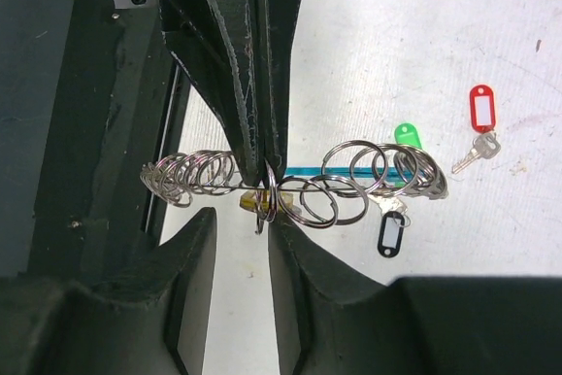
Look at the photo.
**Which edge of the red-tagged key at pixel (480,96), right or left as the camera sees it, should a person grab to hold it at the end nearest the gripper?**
left

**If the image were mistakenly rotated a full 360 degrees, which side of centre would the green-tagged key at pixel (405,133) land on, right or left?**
right

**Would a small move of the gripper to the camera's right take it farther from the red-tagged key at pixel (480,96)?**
no

